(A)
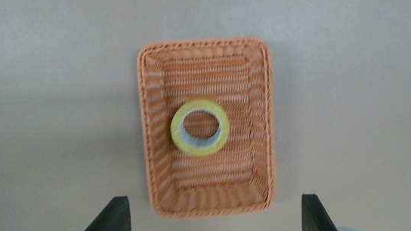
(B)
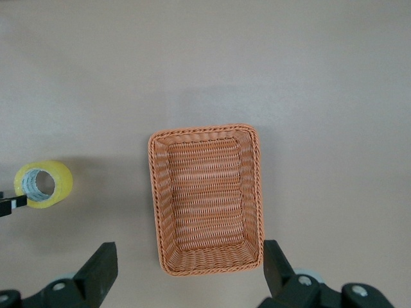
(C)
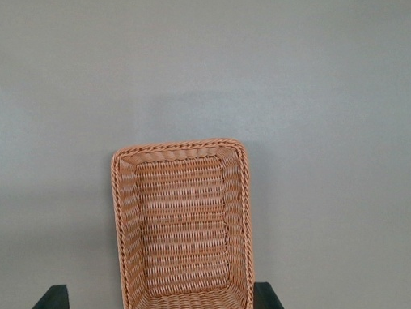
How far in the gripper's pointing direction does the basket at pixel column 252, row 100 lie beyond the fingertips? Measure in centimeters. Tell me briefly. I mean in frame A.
Roughly 42.7cm.
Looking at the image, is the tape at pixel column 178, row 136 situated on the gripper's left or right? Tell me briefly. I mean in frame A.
From what I can see, left.
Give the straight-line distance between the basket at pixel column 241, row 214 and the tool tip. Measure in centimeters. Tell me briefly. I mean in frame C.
About 42.4cm from the basket at pixel column 241, row 214.
